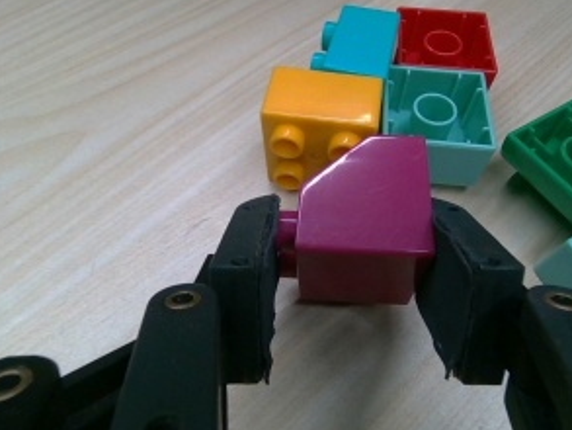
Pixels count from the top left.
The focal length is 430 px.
Can you see whether the magenta brick @ (x=362, y=223) or the orange brick @ (x=317, y=120) is farther from the camera?
=> The orange brick
Give your best guess for how wide the magenta brick @ (x=362, y=223) is.
=> 1.3 inches
How far does the wooden bench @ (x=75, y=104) lie from the point of view of this shot?
=> 6.2 inches
